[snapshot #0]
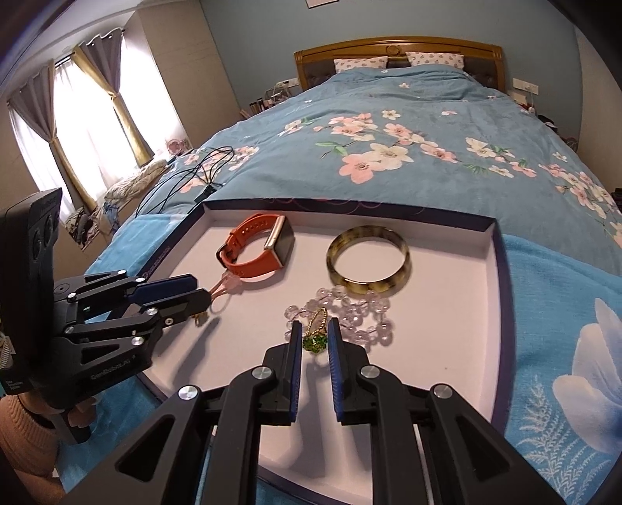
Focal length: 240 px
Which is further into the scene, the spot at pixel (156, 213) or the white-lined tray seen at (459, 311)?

The spot at pixel (156, 213)

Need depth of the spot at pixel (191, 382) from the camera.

142 millimeters

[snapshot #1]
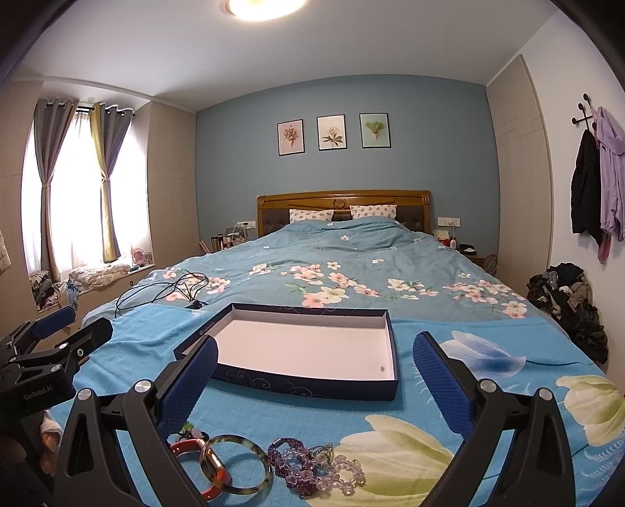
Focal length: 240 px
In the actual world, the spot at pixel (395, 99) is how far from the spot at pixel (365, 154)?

751 millimeters

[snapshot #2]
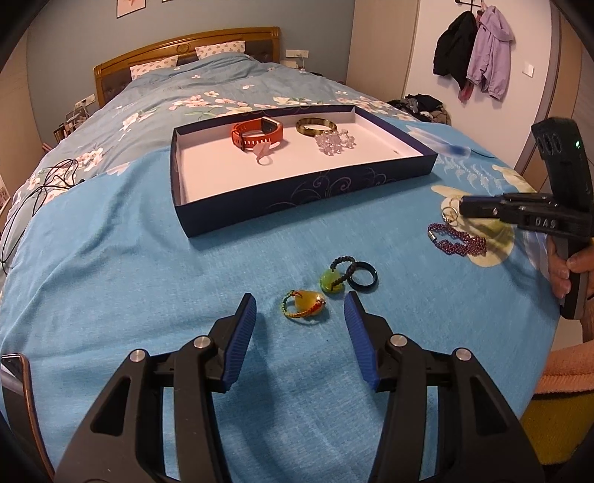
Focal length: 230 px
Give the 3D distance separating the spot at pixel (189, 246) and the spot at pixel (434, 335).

186 millimeters

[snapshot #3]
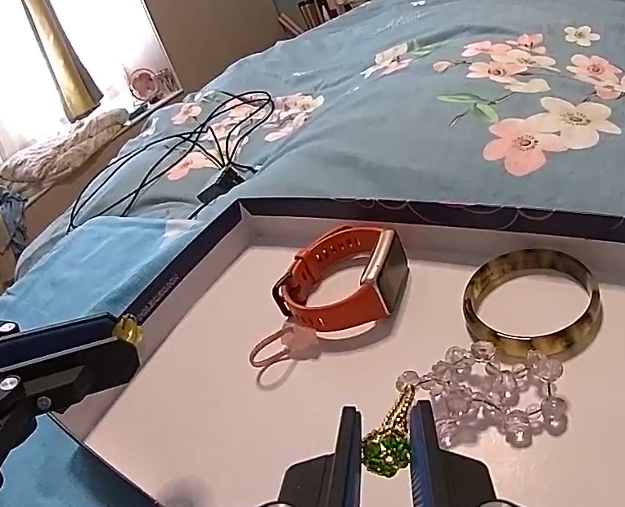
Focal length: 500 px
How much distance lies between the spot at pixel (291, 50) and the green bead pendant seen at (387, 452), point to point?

1247 millimeters

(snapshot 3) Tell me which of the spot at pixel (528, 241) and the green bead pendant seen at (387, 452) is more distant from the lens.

The spot at pixel (528, 241)

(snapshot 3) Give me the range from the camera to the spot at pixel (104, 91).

2431 millimeters

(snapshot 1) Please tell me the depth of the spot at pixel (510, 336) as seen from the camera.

303 millimeters

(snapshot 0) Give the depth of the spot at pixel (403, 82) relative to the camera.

1091 millimeters

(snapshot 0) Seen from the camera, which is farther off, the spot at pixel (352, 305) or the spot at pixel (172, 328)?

The spot at pixel (172, 328)

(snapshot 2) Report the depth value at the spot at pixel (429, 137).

367 millimeters

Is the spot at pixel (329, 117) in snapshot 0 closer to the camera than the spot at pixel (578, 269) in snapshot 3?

No

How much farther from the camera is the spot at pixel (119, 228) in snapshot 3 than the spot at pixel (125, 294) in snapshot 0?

329 millimeters

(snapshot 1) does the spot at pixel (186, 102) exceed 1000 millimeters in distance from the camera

Yes

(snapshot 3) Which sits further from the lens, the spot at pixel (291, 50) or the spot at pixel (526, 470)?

The spot at pixel (291, 50)

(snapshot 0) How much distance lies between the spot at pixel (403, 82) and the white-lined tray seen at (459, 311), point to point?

1624 millimeters

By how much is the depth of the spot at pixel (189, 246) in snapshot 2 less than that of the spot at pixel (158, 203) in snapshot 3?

622 millimeters

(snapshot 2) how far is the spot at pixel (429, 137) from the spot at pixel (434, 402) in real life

443 millimeters

